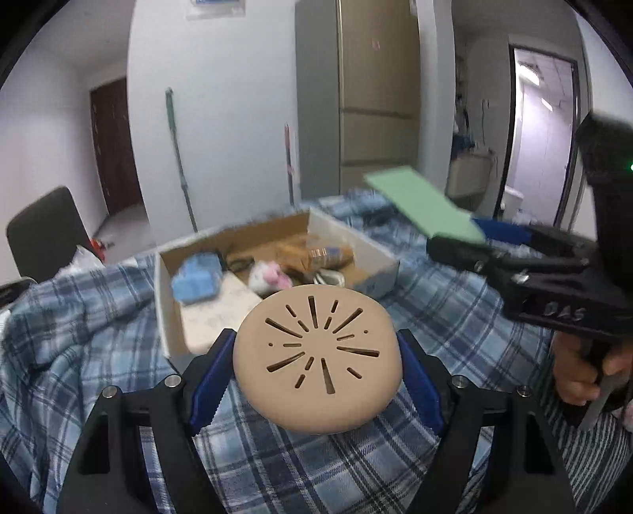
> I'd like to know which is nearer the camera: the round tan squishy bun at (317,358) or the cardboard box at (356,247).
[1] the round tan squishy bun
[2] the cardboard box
[1] the round tan squishy bun
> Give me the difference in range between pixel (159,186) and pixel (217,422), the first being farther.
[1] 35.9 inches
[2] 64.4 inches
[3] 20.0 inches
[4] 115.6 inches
[1] 35.9 inches
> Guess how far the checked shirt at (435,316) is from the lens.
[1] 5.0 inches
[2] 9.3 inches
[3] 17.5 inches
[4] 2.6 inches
[2] 9.3 inches
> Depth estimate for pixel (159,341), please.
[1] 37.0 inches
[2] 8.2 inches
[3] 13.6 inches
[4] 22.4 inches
[2] 8.2 inches
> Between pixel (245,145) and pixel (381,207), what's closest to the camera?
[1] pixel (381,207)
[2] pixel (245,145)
[1] pixel (381,207)
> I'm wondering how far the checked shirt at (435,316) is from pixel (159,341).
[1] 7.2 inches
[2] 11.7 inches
[2] 11.7 inches
